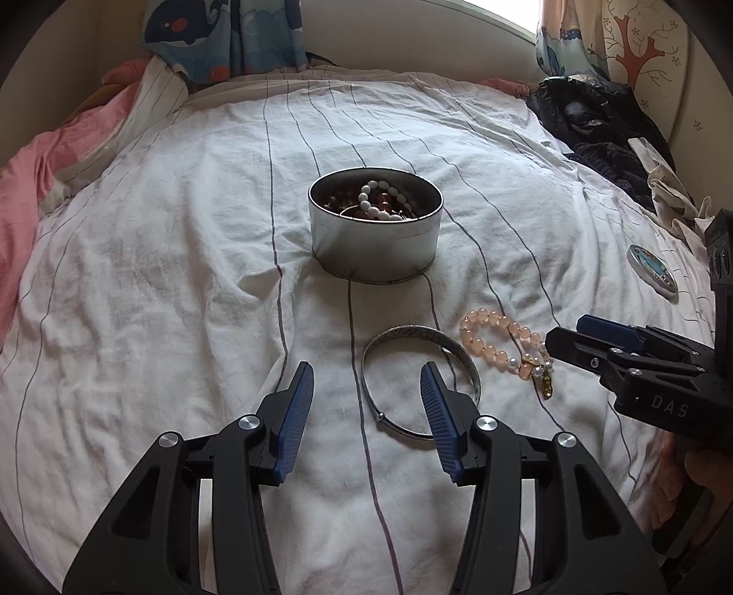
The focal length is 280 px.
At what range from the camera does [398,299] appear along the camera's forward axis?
18.1cm

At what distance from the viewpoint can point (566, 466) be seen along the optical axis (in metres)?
0.051

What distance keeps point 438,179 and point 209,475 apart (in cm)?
31.9

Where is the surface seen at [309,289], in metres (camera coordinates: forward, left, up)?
(0.174, 0.034, 0.005)

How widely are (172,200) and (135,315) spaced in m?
0.131

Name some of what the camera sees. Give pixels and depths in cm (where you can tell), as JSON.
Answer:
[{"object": "pink blanket", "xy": [27, 182]}, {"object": "round tin lid", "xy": [653, 272]}, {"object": "white bead bracelet", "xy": [380, 206]}, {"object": "pink bead bracelet", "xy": [499, 343]}, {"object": "round metal tin", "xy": [376, 247], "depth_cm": 17.2}, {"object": "silver bangle", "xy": [419, 352]}]

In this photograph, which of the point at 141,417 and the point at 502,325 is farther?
the point at 502,325

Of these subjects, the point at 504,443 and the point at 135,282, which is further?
the point at 135,282

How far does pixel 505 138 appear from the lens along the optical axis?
506mm

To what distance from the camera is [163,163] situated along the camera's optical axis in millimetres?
292

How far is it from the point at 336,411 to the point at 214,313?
84 millimetres

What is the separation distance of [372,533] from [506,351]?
0.433 ft

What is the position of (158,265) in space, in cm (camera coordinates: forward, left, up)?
(16.2, 14.7, 2.4)

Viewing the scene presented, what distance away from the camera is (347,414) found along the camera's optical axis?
0.426ft

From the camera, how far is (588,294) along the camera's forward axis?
0.636 feet

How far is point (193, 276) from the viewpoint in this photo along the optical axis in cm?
15.8

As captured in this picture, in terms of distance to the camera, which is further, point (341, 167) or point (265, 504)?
point (341, 167)

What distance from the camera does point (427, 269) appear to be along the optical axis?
0.201 m
